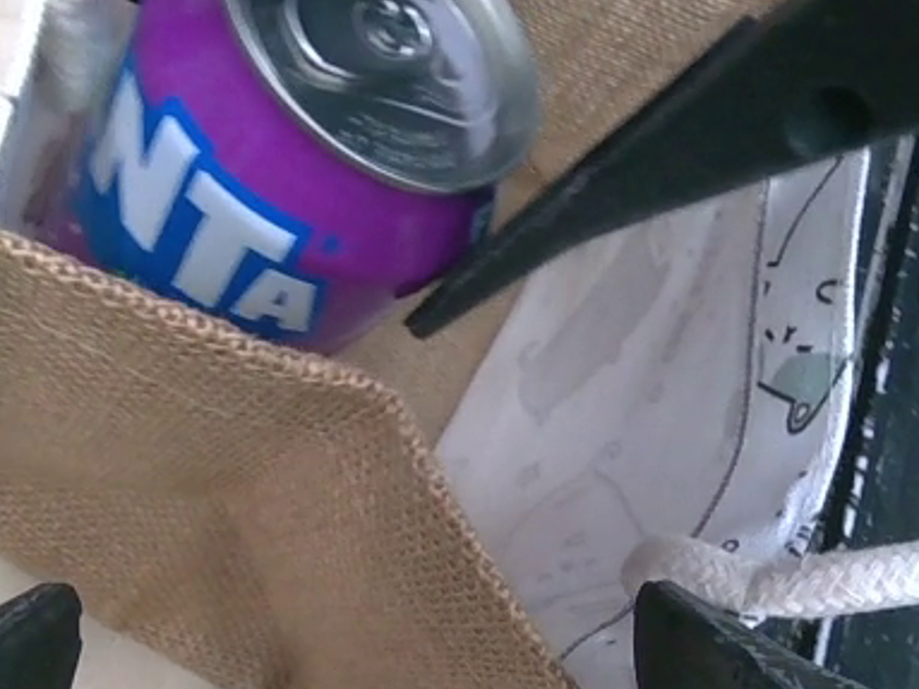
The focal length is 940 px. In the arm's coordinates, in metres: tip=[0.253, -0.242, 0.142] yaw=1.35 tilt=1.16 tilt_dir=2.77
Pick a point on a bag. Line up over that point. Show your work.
Bag: pixel (301, 459)
Where the gripper would land: (236, 662)
Error right in the image ≈ -0.009 m, ignoring height (the point only appears right of the landing spot because of the viewpoint)
Error up in the image ≈ 0.024 m
Image right, in the arm's axes = (cos(yaw), sin(yaw)) = (cos(1.35), sin(1.35)) = (0.219, 0.976)
Image up, in the arm's axes = (-sin(yaw), cos(yaw)) = (-0.976, 0.219)
Move = error right × image right + error up × image up = -0.009 × (0.219, 0.976) + 0.024 × (-0.976, 0.219) = (-0.025, -0.004) m
New position = tip + move = (0.253, -0.242) + (-0.025, -0.004) = (0.228, -0.246) m
Distance to move = √((-0.025)² + (-0.004)²) = 0.025 m
Lined up before moving (within 0.02 m)? 0.025 ≥ 0.02, so no
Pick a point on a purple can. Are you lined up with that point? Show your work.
Purple can: pixel (322, 111)
Where the gripper would land: (236, 662)
Error right in the image ≈ -0.017 m, ignoring height (the point only appears right of the landing spot because of the viewpoint)
Error up in the image ≈ 0.061 m
Image right, in the arm's axes = (cos(yaw), sin(yaw)) = (cos(1.35), sin(1.35)) = (0.219, 0.976)
Image up, in the arm's axes = (-sin(yaw), cos(yaw)) = (-0.976, 0.219)
Move = error right × image right + error up × image up = -0.017 × (0.219, 0.976) + 0.061 × (-0.976, 0.219) = (-0.063, -0.003) m
New position = tip + move = (0.253, -0.242) + (-0.063, -0.003) = (0.190, -0.245) m
Distance to move = √((-0.063)² + (-0.003)²) = 0.063 m
Lined up (within 0.02 m)? 0.063 ≥ 0.02, so no
